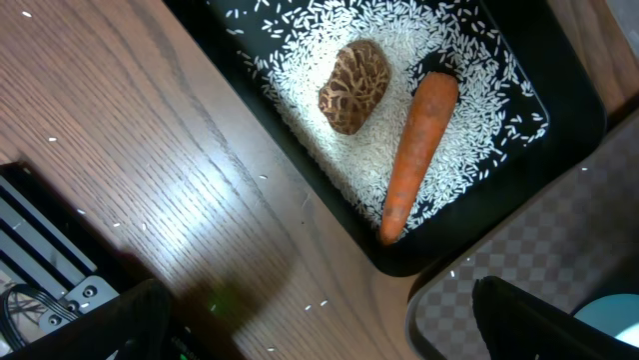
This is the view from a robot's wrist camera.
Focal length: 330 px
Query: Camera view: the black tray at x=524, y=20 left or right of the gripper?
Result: Right
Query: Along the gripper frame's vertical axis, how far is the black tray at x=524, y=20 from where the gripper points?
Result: Up 7.4 centimetres
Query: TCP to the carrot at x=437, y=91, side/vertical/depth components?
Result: Right 7.9 centimetres, up 3.0 centimetres and forward 15.4 centimetres
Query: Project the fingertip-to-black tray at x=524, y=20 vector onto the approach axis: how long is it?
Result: Roughly 17.4 centimetres
